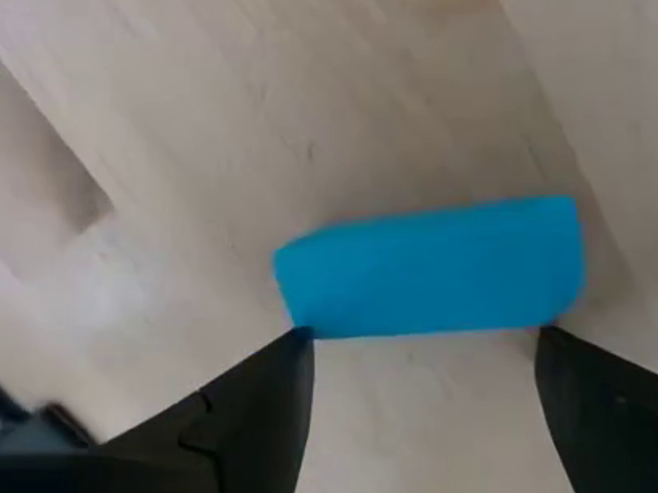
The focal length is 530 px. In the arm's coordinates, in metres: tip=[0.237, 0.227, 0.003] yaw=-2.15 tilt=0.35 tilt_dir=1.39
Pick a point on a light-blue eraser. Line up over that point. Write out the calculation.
Light-blue eraser: at (429, 267)
Spot straight below the gripper: (436, 323)
Error right in the image: about 0.000 m
Error up in the image: about 0.022 m
Image right, in the arm's axes = (cos(yaw), sin(yaw)) = (cos(-2.15), sin(-2.15)) = (-0.547, -0.837)
Image up, in the arm's axes = (-sin(yaw), cos(yaw)) = (0.837, -0.547)
Move = error right * image right + error up * image up = 0.000 * (-0.547, -0.837) + 0.022 * (0.837, -0.547) = (0.018, -0.012) m
New position = tip + move = (0.237, 0.227) + (0.018, -0.012) = (0.255, 0.215) m
Distance to move = sqrt(0.018^2 + (-0.012)^2) = 0.022 m
Already lined up (within 0.02 m)? 0.022 >= 0.02, so no
